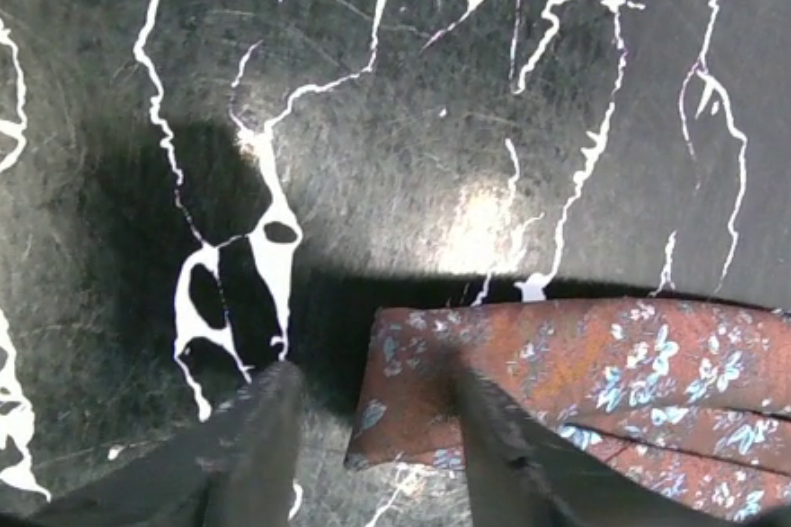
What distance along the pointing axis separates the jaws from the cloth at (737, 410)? 25 millimeters
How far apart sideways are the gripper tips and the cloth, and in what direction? right by 103 millimeters
